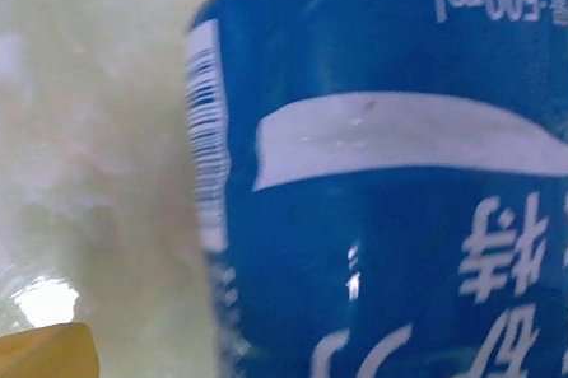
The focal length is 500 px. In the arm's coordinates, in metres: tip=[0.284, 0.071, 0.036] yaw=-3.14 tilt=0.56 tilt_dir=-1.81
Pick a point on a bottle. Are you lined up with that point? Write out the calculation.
Bottle: pixel (386, 50)
Spot straight below the gripper: (343, 320)
Gap right in the picture ~ -0.001 m
Gap up in the picture ~ 0.041 m
Picture right, in the arm's axes = (cos(yaw), sin(yaw)) = (cos(-3.14), sin(-3.14)) = (-1.000, -0.002)
Picture up, in the arm's axes = (-sin(yaw), cos(yaw)) = (0.002, -1.000)
Move = gap right * picture right + gap up * picture up = -0.001 * (-1.000, -0.002) + 0.041 * (0.002, -1.000) = (0.001, -0.041) m
Goal = tip + move = (0.284, 0.071) + (0.001, -0.041) = (0.285, 0.030) m
Distance to move = sqrt(0.001**2 + (-0.041)**2) = 0.041 m
Lined up (within 0.02 m)? 0.041 >= 0.02, so no
